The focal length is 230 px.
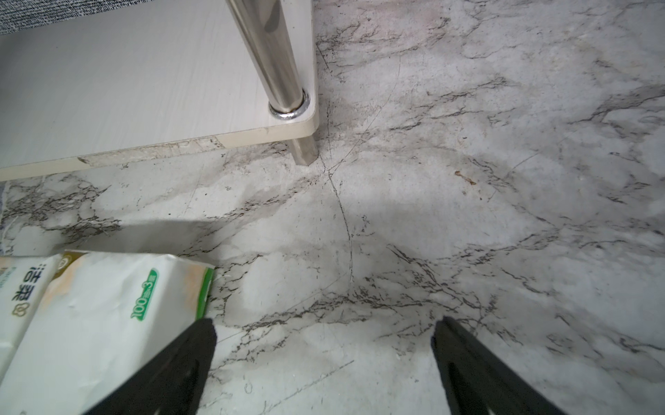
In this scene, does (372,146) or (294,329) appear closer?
(294,329)

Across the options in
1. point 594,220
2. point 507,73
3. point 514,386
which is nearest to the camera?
point 514,386

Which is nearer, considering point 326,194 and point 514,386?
point 514,386

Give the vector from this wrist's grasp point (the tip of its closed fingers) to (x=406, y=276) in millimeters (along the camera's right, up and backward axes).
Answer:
(62, -2, -80)

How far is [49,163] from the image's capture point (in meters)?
0.188

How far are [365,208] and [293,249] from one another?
70mm

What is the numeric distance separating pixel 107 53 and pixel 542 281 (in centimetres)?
42.4

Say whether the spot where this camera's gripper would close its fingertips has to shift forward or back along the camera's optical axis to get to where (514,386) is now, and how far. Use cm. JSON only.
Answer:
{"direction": "back", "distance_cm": 3.3}

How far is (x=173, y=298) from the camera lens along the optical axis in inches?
6.09

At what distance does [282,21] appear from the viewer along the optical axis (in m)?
0.128

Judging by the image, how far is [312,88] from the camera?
0.576 ft

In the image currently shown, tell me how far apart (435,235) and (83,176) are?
37.7 cm

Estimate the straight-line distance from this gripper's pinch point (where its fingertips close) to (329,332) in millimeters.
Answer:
83

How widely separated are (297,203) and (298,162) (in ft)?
0.128

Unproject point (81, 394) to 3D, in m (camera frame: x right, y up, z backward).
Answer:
(-0.128, -0.095, -0.123)

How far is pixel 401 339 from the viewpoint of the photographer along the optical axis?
0.527 feet

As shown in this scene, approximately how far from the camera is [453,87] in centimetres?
23.7

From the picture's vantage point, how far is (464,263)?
0.173 meters

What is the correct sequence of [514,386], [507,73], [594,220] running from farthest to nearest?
[507,73], [594,220], [514,386]

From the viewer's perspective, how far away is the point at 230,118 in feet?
0.576

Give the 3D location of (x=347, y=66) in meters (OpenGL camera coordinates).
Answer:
(0.028, 0.148, -0.272)

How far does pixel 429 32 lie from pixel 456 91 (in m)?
0.091

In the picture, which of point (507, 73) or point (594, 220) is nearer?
point (594, 220)

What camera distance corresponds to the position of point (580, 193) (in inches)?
7.09

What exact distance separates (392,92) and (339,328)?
0.219m

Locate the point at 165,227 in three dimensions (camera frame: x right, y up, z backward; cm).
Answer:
(-15.3, -2.3, -22.5)

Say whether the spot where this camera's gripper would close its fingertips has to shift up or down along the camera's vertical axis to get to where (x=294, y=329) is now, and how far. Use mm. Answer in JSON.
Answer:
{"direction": "down", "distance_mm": 38}
